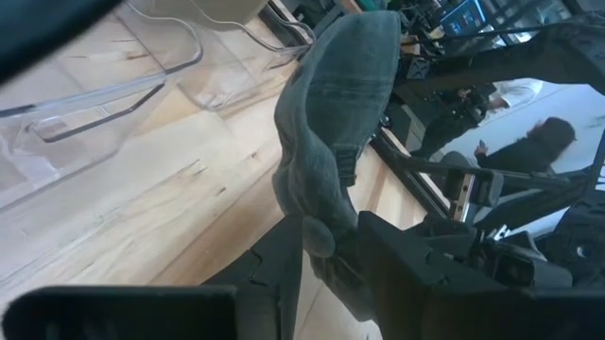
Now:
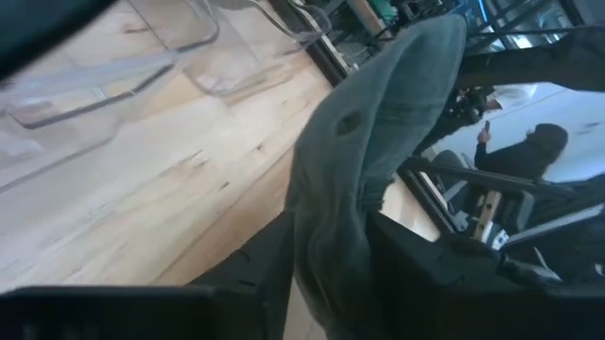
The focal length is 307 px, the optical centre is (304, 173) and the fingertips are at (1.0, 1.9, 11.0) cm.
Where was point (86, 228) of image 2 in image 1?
[97, 230]
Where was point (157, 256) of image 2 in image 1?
[160, 254]
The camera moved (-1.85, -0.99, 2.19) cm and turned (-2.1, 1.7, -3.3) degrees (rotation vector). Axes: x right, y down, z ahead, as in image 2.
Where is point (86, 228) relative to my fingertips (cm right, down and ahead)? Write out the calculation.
Match in image 1: (97, 230)
Lens distortion: small
With the camera's turn undone = (97, 230) rotated by (2.1, -1.7, 3.3) degrees = (82, 207)
Parallax in y = 207 - 228 = -21 px
Pixels from centre = 207 - 173 = 34 px
Depth = (focal length · move down - pixels from centre · move ahead) / parallax = (307 · (-0.99) - 34 · 2.19) / (-21) = (-303.93 - 74.46) / (-21) = -378.39 / (-21) = 18.0 cm
Right of the camera = (x - centre x) · depth / focal length = (86 - 304) · 18.0 / 307 = -12.8 cm
Down from the camera = (y - centre y) · depth / focal length = (228 - 173) · 18.0 / 307 = 3.2 cm
From the fingertips = (right, down, depth) - fingertips = (-12.8, 3.2, 18.0) - (1.0, 1.9, 11.0) = (-13.8, 1.3, 7.0) cm
Between the fingers? no
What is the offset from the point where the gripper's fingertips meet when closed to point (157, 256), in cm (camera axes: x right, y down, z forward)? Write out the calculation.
Match in image 1: (160, 254)
Lens distortion: small
With the camera's turn undone = (160, 254) rotated by (2.1, -1.7, 3.3) degrees = (146, 234)
Parallax in y = 234 - 256 = -22 px
Pixels from centre = 234 - 173 = 61 px
Depth = (focal length · move down - pixels from centre · move ahead) / parallax = (307 · (-0.99) - 61 · 2.19) / (-22) = (-303.93 - 133.59) / (-22) = -437.52 / (-22) = 19.9 cm
Right of the camera = (x - centre x) · depth / focal length = (157 - 304) · 19.9 / 307 = -9.5 cm
Down from the camera = (y - centre y) · depth / focal length = (256 - 173) · 19.9 / 307 = 5.4 cm
From the fingertips = (right, down, depth) - fingertips = (-9.5, 5.4, 19.9) - (1.0, 1.9, 11.0) = (-10.5, 3.5, 8.9) cm
Between the fingers? no
